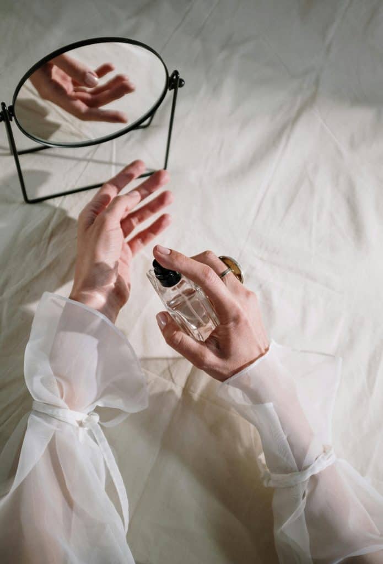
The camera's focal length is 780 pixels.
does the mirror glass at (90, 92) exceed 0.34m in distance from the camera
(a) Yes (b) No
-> (a) Yes
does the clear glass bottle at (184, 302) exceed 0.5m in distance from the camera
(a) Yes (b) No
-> (a) Yes
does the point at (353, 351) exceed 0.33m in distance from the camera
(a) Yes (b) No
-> (a) Yes
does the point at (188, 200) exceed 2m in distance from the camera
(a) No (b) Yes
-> (a) No
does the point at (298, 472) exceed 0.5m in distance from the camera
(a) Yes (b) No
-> (a) Yes
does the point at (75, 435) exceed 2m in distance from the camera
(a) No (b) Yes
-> (a) No
